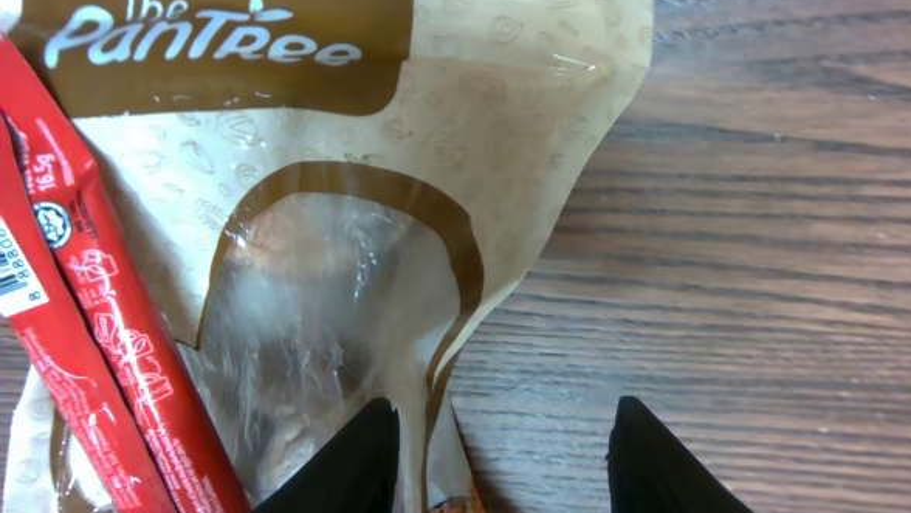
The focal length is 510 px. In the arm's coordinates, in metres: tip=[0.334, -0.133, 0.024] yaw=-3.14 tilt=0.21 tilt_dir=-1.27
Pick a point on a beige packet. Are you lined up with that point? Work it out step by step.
Beige packet: pixel (312, 171)
Going straight down, the gripper lands at: (502, 349)
Error right in the image ≈ -0.031 m
Error up in the image ≈ 0.047 m
Image right, in the arm's axes = (cos(yaw), sin(yaw)) = (cos(-3.14), sin(-3.14)) = (-1.000, -0.002)
Image up, in the arm's axes = (-sin(yaw), cos(yaw)) = (0.002, -1.000)
Move = error right × image right + error up × image up = -0.031 × (-1.000, -0.002) + 0.047 × (0.002, -1.000) = (0.031, -0.047) m
Goal = tip + move = (0.334, -0.133) + (0.031, -0.047) = (0.365, -0.180) m
Length of the move = √(0.031² + (-0.047)²) = 0.056 m
Lined up (within 0.02 m)? 0.056 ≥ 0.02, so no
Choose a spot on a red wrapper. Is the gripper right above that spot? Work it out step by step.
Red wrapper: pixel (93, 357)
Going straight down, the gripper lands at: (502, 349)
Error right in the image ≈ -0.075 m
Error up in the image ≈ 0.012 m
Image right, in the arm's axes = (cos(yaw), sin(yaw)) = (cos(-3.14), sin(-3.14)) = (-1.000, -0.002)
Image up, in the arm's axes = (-sin(yaw), cos(yaw)) = (0.002, -1.000)
Move = error right × image right + error up × image up = -0.075 × (-1.000, -0.002) + 0.012 × (0.002, -1.000) = (0.075, -0.012) m
Goal = tip + move = (0.334, -0.133) + (0.075, -0.012) = (0.409, -0.145) m
Length of the move = √(0.075² + (-0.012)²) = 0.076 m
Lined up (within 0.02 m)? 0.076 ≥ 0.02, so no
